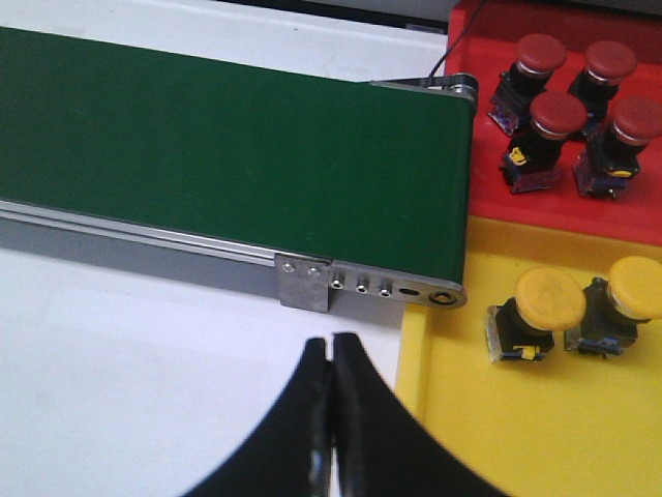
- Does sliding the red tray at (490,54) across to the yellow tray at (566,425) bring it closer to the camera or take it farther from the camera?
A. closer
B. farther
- A
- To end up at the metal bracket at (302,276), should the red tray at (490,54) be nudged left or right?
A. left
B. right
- A
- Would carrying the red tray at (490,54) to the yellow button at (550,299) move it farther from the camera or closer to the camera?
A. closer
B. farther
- A
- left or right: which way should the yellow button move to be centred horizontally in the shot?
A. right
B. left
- B
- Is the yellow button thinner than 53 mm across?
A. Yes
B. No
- A
